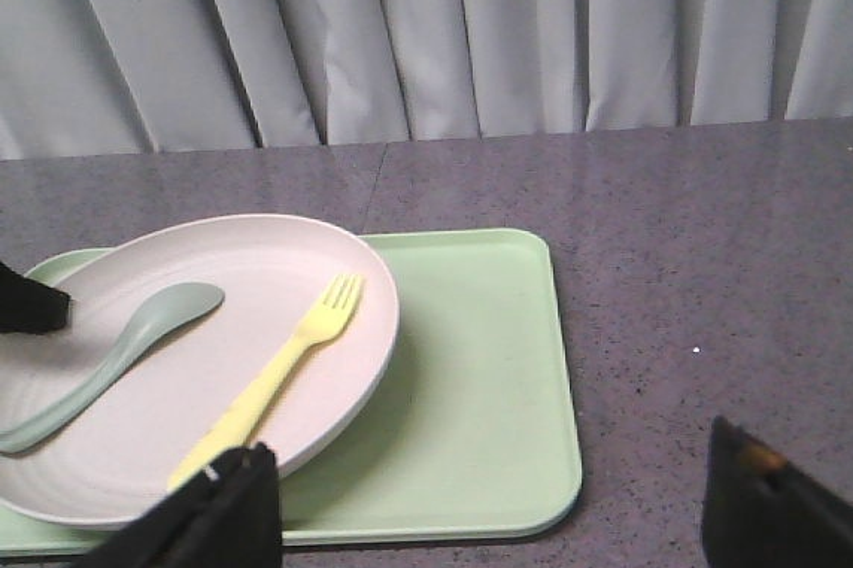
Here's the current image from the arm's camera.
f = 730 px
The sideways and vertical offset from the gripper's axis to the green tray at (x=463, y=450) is 1.0 cm left and 14.0 cm down.
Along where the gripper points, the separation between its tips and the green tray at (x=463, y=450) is 23.1 cm.
